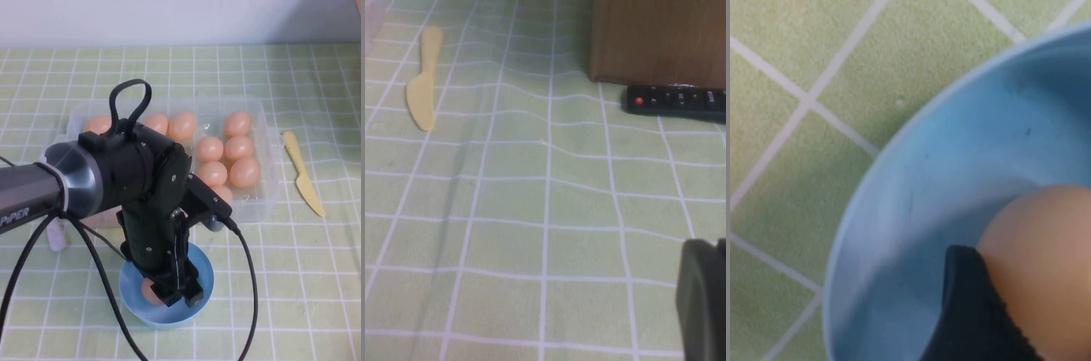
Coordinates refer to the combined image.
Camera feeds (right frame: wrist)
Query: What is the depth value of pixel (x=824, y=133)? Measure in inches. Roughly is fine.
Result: Looks like 5 inches.
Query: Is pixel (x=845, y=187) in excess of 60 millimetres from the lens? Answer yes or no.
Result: yes
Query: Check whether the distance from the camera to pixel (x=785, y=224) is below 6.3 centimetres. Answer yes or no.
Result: no
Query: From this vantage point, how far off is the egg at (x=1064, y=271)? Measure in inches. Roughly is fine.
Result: Close to 4 inches.
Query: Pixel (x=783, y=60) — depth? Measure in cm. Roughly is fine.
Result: It's 11 centimetres away.
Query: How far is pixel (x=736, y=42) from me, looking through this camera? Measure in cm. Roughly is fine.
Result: Roughly 11 centimetres from the viewpoint.
